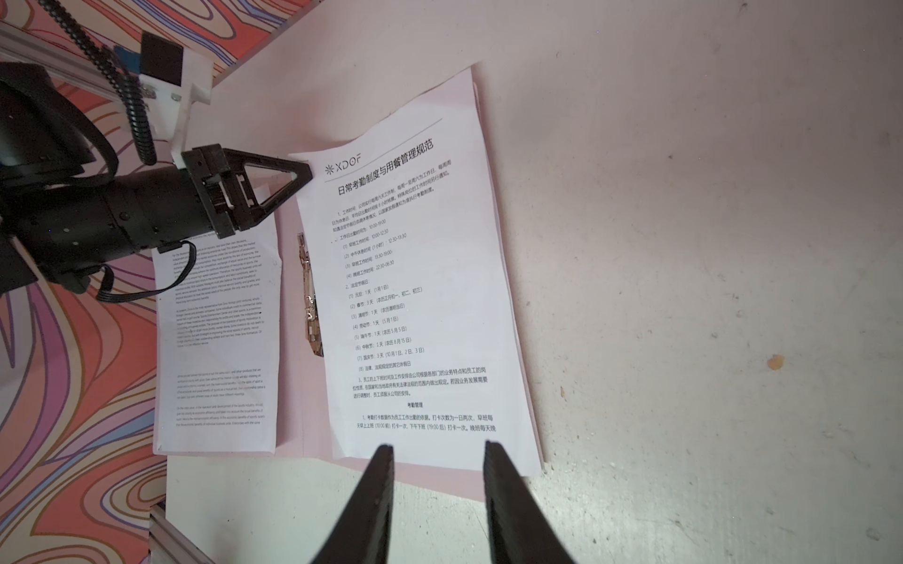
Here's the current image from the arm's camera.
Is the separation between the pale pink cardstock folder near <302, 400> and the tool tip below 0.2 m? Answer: no
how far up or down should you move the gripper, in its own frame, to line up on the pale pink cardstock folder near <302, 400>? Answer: 0.198 m down
